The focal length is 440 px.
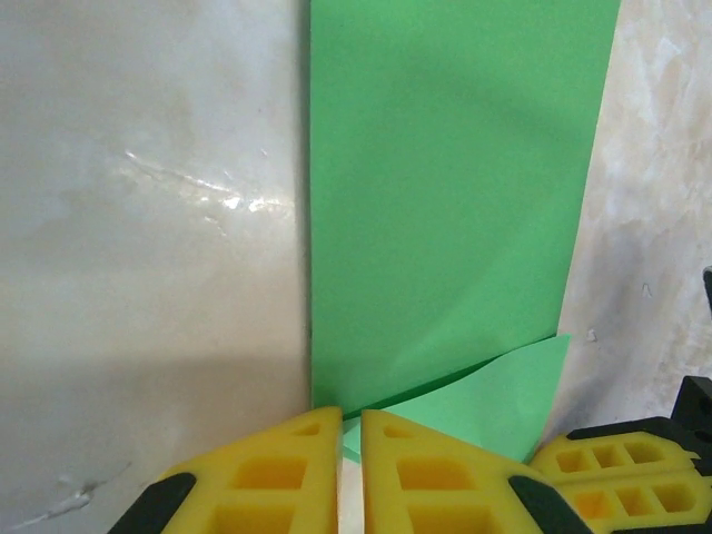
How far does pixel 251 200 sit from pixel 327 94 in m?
0.023

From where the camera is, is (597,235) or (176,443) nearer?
(176,443)

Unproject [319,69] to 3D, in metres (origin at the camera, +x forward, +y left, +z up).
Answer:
(0.074, 0.005, 0.034)

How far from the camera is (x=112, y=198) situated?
0.061m

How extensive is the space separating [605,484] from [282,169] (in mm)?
151

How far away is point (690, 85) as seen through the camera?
178 millimetres

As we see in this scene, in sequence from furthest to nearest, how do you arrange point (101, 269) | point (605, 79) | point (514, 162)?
point (605, 79)
point (514, 162)
point (101, 269)

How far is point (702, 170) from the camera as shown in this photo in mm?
214

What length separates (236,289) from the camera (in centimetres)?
7.6

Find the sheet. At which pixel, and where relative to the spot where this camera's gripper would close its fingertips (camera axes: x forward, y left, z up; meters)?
[445, 200], offset (0.005, -0.021, 0.050)

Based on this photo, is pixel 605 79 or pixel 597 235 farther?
pixel 597 235

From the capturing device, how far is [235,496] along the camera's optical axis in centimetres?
5.9

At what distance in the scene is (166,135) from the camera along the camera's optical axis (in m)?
0.063

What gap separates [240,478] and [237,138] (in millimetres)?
53

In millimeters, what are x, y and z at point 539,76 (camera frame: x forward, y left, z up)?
(110, -48, 49)

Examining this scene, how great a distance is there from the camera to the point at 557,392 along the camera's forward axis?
169 mm

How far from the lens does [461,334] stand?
4.53 inches

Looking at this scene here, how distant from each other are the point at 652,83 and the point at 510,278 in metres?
0.099
